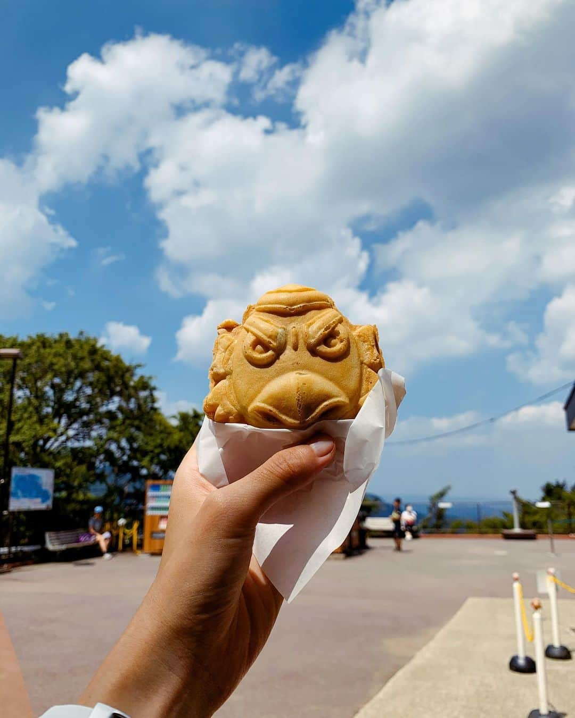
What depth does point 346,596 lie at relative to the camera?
10.2 meters

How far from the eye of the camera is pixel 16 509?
1504 centimetres

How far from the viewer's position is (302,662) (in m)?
6.27

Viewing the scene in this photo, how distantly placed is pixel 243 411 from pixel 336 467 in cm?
42

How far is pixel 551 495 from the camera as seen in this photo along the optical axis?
32219mm

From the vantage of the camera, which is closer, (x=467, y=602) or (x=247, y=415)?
(x=247, y=415)

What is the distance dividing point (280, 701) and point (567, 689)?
108 inches

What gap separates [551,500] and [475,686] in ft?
87.9

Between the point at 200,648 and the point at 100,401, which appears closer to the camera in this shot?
the point at 200,648

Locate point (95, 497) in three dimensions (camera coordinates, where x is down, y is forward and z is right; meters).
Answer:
(4.83, 19.66, -6.71)

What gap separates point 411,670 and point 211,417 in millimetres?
4991

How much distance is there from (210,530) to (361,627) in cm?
710

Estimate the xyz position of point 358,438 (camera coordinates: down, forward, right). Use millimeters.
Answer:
(284, 2012, 252)

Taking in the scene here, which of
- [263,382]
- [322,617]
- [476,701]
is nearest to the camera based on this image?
[263,382]

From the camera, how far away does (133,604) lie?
927 centimetres

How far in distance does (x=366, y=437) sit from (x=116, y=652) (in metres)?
1.03

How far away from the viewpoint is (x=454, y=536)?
24641 mm

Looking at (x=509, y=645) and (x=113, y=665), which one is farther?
(x=509, y=645)

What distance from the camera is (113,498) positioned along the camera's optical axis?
1988 cm

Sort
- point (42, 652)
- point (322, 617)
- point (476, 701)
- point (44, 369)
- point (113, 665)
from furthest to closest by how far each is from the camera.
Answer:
point (44, 369), point (322, 617), point (42, 652), point (476, 701), point (113, 665)

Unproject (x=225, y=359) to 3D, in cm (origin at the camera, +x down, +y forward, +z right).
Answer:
(0, 234, -26)

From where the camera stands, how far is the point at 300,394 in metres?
2.04

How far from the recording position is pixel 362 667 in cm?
611
